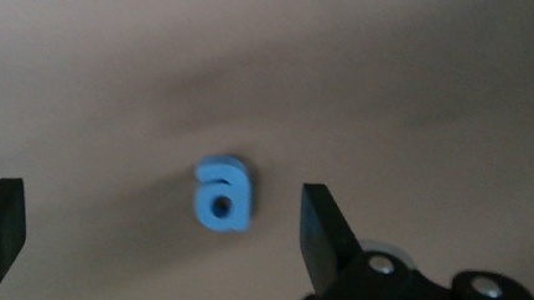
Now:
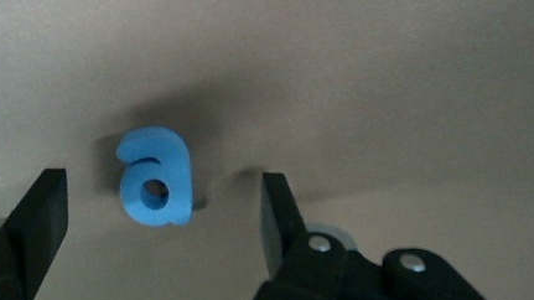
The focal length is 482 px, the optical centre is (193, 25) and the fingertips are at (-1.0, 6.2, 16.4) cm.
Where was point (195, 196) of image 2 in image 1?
[252, 207]
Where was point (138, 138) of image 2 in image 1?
[213, 164]
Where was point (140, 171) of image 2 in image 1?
[213, 189]
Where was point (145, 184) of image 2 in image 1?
[215, 198]
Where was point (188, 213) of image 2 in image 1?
[247, 222]
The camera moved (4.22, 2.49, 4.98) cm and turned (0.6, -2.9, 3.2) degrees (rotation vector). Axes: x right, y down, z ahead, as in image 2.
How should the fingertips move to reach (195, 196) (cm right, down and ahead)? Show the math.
Same point in image 1: (252, 207)
Lens distortion: small
Without the rotation = (252, 207) rotated by (-0.6, 2.9, -3.2) degrees = (288, 210)
Parallax in x = 288 − 195 = 93 px
Pixels from centre = 288 − 193 = 95 px
Depth = (focal length × move right − pixels from centre × move ahead) / parallax = (482 × 4.22 − 95 × 4.98) / 93 = (2034.04 − 473.1) / 93 = 1560.94 / 93 = 16.8 cm
Right of the camera = (x − centre x) × depth / focal length = (195 − 193) × 16.8 / 482 = 0.1 cm
Down from the camera = (y − centre y) × depth / focal length = (196 − 25) × 16.8 / 482 = 6.0 cm
Offset = (right, down, depth) − fingertips = (0.1, 6.0, 16.8) − (-1.0, 6.2, 16.4) = (1.1, -0.2, 0.4) cm
If I closed now, would that point be between the fingertips? yes
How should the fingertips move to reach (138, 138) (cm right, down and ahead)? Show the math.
Same point in image 1: (213, 164)
Lens distortion: small
Without the rotation = (213, 164) rotated by (-0.6, 2.9, -3.2) degrees = (246, 168)
Parallax in x = 246 − 138 = 108 px
Pixels from centre = 246 − 193 = 53 px
Depth = (focal length × move right − pixels from centre × move ahead) / parallax = (482 × 4.22 − 53 × 4.98) / 108 = (2034.04 − 263.94) / 108 = 1770.1 / 108 = 16.4 cm
Right of the camera = (x − centre x) × depth / focal length = (138 − 193) × 16.4 / 482 = -1.9 cm
Down from the camera = (y − centre y) × depth / focal length = (138 − 25) × 16.4 / 482 = 3.8 cm
Offset = (right, down, depth) − fingertips = (-1.9, 3.8, 16.4) − (-1.0, 6.2, 16.4) = (-0.9, -2.4, 0.0) cm
If I closed now, would that point be between the fingertips? no
